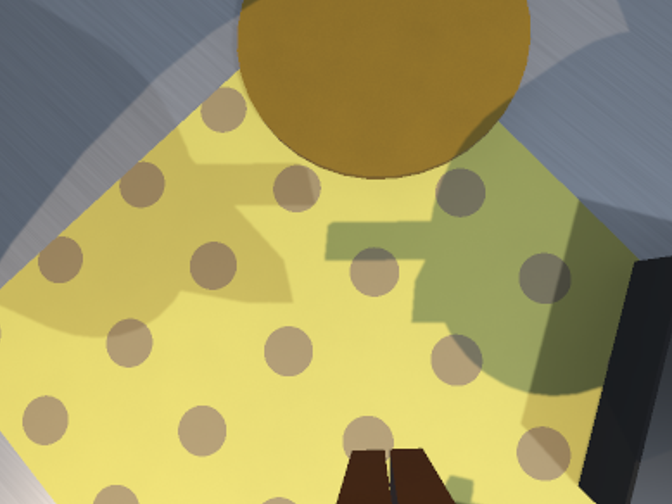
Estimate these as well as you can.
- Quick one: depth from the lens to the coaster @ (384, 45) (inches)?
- 6.6in
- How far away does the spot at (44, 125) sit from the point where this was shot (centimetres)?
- 18.1cm
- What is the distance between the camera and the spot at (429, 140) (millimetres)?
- 162mm
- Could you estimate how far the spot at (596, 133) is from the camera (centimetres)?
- 16.1cm
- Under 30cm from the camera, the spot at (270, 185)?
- yep
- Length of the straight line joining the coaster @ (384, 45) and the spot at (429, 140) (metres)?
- 0.038m
